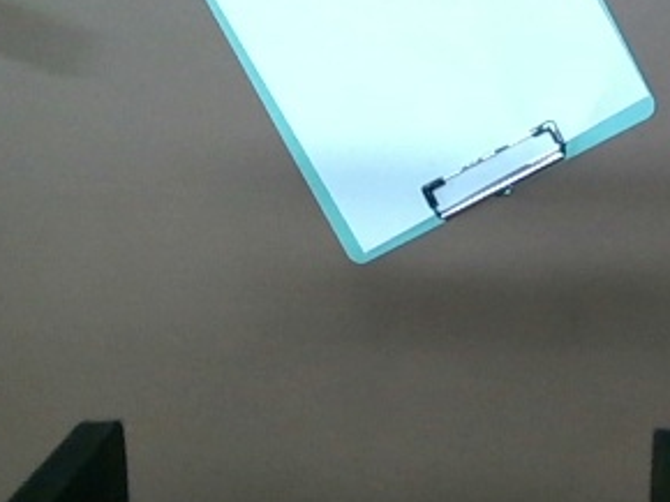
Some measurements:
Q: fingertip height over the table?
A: 41.6 cm
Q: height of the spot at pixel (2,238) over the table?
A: 0.0 cm
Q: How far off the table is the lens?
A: 57.0 cm
